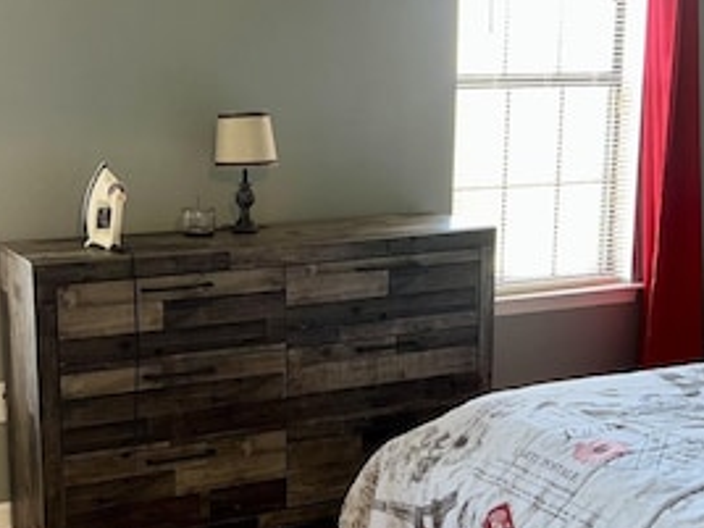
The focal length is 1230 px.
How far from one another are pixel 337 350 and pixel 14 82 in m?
1.26

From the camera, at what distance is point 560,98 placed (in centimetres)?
462

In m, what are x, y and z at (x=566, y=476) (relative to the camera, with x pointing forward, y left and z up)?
(2.53, -0.44, -0.44)

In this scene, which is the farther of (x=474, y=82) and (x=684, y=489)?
(x=474, y=82)

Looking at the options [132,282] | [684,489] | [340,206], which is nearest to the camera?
[684,489]

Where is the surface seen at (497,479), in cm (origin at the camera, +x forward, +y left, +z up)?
(264, -31, -47)

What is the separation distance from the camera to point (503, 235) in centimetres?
459

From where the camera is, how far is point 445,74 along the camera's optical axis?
4.28 m

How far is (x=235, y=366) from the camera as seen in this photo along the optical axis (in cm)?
361

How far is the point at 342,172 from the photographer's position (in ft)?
13.6

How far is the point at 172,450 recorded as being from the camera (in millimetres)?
3547

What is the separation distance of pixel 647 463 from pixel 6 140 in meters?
2.12

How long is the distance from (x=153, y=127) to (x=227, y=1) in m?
0.46

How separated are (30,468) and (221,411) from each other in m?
0.58

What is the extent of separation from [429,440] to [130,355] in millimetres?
982

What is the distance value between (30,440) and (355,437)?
3.31 feet

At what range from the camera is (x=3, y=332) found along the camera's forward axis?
3700mm

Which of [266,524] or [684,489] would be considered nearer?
[684,489]

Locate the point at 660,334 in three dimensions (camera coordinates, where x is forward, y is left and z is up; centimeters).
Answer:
(469, -117, -27)

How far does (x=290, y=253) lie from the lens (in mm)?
3646

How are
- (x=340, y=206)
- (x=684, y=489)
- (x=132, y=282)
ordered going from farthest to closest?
1. (x=340, y=206)
2. (x=132, y=282)
3. (x=684, y=489)

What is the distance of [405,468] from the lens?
9.49 ft

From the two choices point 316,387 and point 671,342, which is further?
point 671,342
